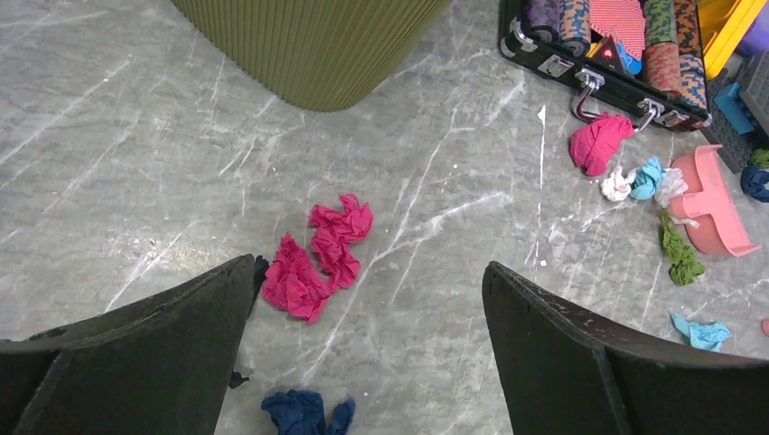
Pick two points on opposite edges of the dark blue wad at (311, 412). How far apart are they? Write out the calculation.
Physical span ≈ 6.2 cm
Edges: (266, 412), (354, 412)
Span in pixels = 354 - 266 = 88 px
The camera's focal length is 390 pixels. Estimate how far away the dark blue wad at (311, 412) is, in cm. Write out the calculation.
Distance = focal length · physical span / span in pixels = 390 · 6.2 / 88 = 27.5 cm
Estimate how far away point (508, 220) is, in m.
0.37
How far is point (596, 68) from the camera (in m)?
0.41
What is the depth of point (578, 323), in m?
0.09
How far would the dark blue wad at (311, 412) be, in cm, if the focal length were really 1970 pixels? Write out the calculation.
Distance = focal length · physical span / span in pixels = 1970 · 6.2 / 88 = 138.8 cm
